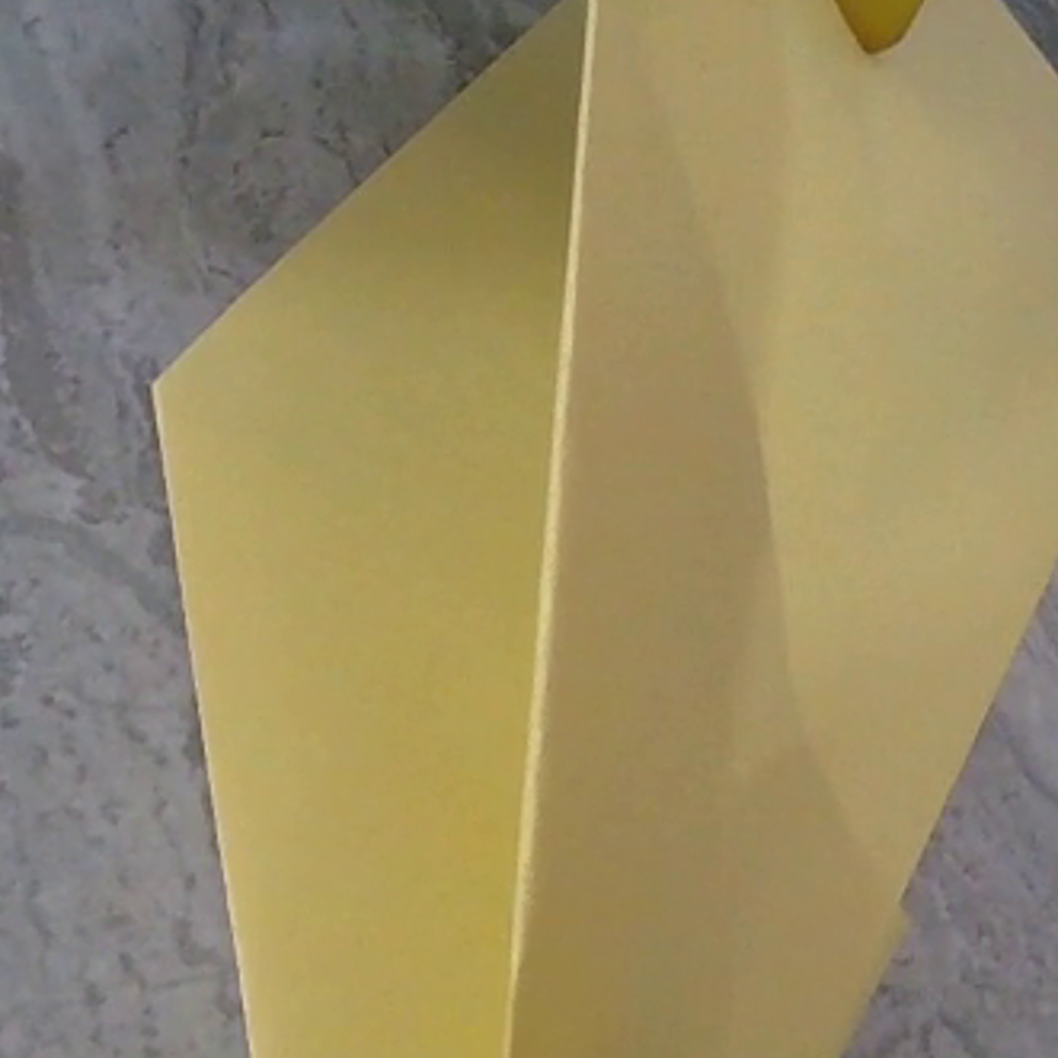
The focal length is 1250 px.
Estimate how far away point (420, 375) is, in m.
0.136
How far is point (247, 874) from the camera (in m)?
0.115
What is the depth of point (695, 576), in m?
0.114
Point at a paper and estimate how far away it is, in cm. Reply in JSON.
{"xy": [615, 589], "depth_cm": 10.7}
